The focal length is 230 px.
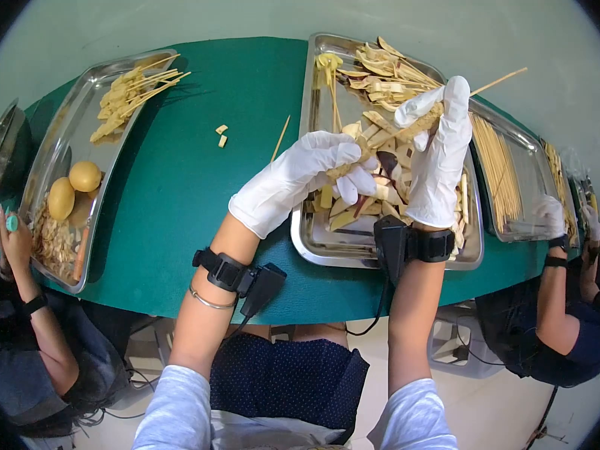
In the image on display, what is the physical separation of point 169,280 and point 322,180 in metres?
0.255

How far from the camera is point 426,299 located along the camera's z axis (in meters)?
0.246

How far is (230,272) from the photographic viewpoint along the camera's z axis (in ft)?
0.793

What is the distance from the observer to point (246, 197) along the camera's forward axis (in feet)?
0.787

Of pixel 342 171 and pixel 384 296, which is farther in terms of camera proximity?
pixel 384 296

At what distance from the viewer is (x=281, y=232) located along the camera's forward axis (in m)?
0.328

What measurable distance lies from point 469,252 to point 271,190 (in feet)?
1.173

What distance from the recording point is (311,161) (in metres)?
0.225

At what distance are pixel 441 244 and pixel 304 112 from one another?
25.9 cm

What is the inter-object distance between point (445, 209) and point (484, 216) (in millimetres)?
304

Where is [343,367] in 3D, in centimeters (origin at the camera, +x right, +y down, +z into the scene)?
(9.3, 30.8, 42.4)

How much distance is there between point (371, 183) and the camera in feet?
0.745

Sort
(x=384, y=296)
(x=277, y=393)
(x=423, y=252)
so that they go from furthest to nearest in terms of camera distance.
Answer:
(x=277, y=393), (x=384, y=296), (x=423, y=252)

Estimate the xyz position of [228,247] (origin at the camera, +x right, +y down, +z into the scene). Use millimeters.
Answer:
(-78, 24, 245)

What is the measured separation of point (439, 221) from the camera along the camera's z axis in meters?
0.207

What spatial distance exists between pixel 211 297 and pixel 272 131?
266 millimetres

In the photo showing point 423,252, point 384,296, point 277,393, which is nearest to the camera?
point 423,252

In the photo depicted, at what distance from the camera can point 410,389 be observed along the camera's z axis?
20.7 cm

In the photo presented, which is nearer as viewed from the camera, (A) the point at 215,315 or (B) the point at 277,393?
(A) the point at 215,315

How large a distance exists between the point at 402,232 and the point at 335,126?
0.227m

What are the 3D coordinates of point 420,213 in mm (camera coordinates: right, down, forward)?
(125, -12, 218)

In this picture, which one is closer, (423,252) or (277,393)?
(423,252)

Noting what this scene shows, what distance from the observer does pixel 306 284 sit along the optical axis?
1.024ft
